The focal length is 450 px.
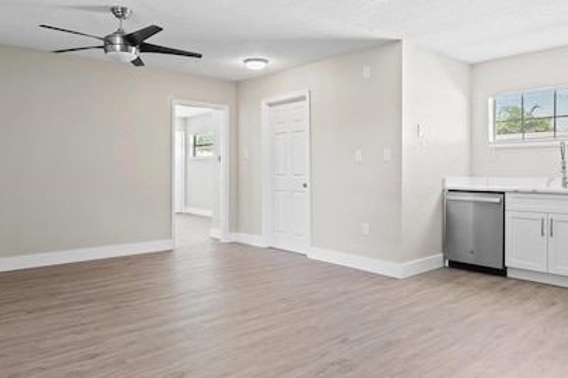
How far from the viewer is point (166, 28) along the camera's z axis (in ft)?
14.0

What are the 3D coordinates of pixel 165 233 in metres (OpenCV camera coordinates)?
(-1.66, 0.62, 6.19)

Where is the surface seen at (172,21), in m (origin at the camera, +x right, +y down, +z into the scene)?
(-1.04, -1.55, 4.06)

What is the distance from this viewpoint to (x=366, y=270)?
16.3 feet

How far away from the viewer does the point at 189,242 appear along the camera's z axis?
22.6 feet

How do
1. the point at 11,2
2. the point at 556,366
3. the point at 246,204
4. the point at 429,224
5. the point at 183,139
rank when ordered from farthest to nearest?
the point at 183,139 → the point at 246,204 → the point at 429,224 → the point at 11,2 → the point at 556,366

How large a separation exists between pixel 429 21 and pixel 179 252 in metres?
4.15

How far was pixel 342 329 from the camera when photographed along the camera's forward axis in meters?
3.14

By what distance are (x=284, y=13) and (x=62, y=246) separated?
12.3 feet

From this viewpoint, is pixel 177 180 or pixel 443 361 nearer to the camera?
pixel 443 361

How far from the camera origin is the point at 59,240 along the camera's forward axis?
208 inches

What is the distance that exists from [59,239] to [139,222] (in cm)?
101

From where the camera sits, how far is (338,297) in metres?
3.94

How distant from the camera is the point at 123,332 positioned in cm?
306

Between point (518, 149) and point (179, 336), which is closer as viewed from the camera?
point (179, 336)

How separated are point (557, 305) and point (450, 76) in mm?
2797

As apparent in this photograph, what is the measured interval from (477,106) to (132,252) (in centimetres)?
479

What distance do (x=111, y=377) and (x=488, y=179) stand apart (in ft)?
15.4

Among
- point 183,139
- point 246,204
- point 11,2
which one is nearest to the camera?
point 11,2

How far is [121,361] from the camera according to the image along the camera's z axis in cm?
259

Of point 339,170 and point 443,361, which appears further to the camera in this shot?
point 339,170

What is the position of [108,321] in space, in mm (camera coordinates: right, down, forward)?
(-1293, 970, 3285)

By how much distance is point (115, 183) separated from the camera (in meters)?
5.73
